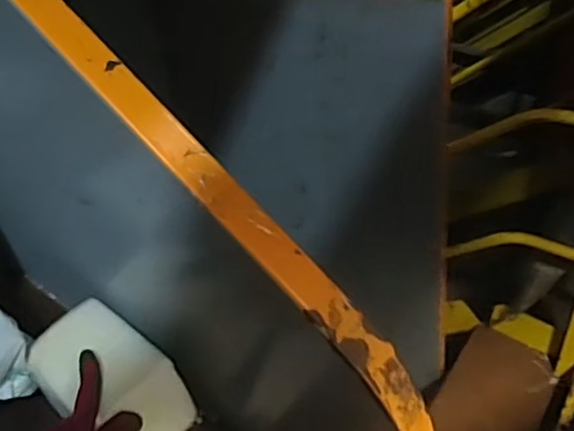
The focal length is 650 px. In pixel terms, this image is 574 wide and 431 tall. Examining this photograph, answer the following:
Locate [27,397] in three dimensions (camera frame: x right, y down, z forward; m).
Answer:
(-0.276, 0.190, 0.682)

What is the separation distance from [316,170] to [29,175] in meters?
0.78

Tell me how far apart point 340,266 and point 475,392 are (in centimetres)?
41.8

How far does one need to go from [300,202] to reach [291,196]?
0.03 metres

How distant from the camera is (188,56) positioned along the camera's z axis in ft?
4.96

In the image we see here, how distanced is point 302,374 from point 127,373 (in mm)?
195

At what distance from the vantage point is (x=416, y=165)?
1326 mm

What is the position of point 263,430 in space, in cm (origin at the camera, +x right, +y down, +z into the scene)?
(-2.7, 22.4, 70.0)

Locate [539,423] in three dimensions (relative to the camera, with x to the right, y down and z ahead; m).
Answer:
(0.536, 0.440, 1.466)

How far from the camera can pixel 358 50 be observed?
122.5cm

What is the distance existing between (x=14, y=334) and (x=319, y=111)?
863 millimetres

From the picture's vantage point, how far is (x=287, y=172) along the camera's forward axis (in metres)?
1.53

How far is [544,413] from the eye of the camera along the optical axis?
148.7cm

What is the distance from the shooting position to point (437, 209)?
1353mm

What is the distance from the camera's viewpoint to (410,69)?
3.897 feet

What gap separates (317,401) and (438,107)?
67.3cm

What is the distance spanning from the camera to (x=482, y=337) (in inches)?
66.77

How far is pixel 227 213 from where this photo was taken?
0.47 metres
